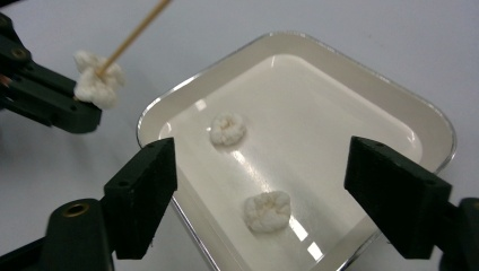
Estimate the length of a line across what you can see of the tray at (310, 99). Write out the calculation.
Actual span: about 15.0 cm
Edge pixels: (185, 223), (403, 88)
Apparent span = sqrt((403 - 185)^2 + (223 - 88)^2) = 256 px
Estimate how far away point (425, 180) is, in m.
0.062
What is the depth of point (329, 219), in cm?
13.0
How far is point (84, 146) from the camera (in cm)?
18.5
